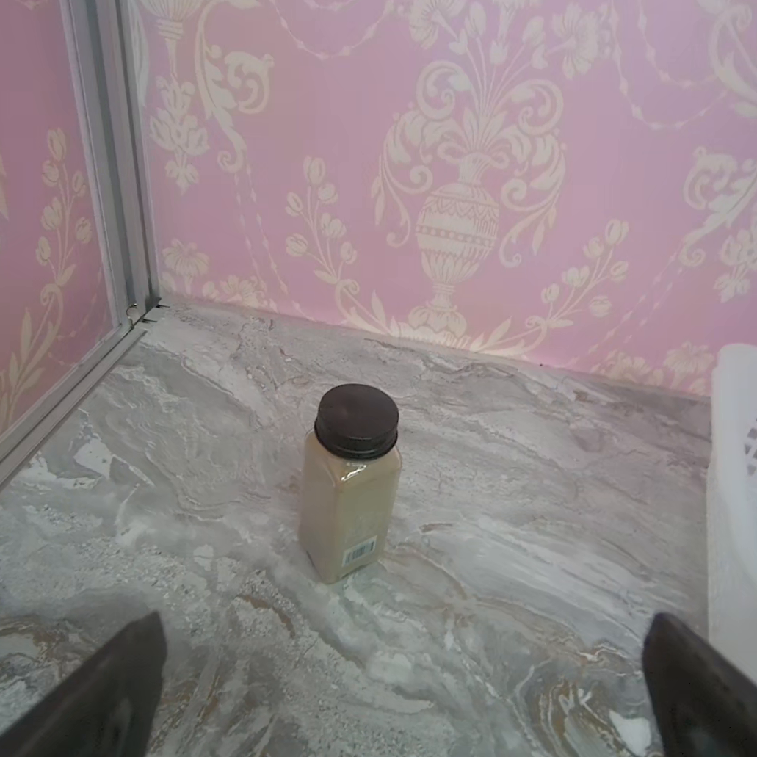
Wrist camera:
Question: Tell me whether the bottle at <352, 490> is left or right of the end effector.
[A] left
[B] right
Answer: [A]

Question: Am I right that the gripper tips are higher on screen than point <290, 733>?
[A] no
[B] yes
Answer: [B]

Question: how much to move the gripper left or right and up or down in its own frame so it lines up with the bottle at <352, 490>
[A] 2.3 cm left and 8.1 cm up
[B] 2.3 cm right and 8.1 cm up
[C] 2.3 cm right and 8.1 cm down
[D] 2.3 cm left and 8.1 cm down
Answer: [D]

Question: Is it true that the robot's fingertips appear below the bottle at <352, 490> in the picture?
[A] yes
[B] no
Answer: [A]

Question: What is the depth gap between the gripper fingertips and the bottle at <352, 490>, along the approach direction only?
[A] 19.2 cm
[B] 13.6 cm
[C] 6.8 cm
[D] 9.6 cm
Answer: [B]

